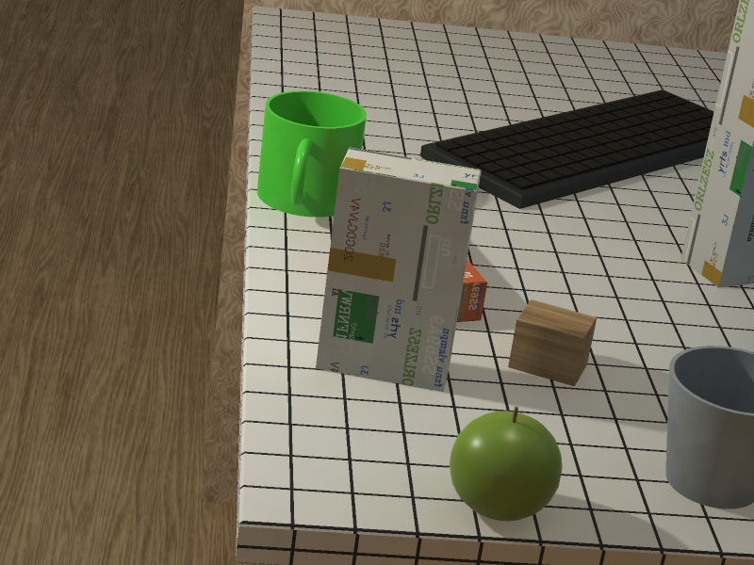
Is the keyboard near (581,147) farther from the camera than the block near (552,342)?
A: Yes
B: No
A
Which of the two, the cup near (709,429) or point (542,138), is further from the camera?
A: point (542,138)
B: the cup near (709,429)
A
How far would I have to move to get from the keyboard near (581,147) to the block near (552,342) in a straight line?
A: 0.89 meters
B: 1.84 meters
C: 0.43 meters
C
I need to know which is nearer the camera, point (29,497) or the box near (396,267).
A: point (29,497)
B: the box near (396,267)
B
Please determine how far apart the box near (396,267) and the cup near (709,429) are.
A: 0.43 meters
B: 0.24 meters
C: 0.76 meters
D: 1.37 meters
B
